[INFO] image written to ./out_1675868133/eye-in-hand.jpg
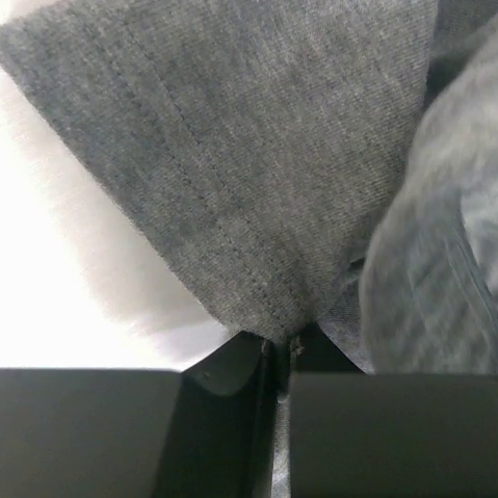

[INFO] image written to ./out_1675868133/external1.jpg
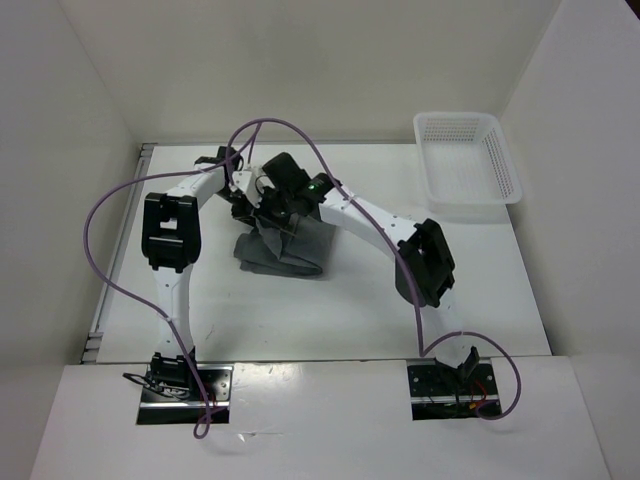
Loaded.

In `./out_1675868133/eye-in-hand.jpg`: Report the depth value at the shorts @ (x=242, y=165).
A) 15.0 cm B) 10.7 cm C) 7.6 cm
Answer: B
